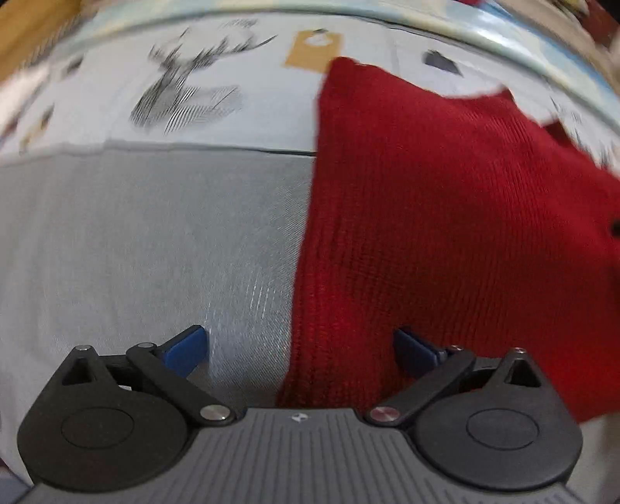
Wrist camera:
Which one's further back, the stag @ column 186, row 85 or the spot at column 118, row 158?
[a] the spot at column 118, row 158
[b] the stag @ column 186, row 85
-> [b]
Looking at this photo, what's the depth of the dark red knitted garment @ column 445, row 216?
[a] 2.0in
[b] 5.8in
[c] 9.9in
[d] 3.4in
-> [b]
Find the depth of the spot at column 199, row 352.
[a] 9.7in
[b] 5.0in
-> [b]
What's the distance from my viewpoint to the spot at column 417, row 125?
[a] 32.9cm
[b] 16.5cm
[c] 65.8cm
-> [b]
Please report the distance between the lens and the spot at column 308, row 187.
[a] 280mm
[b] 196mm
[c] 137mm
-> [b]
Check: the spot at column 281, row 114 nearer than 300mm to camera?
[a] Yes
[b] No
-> [a]
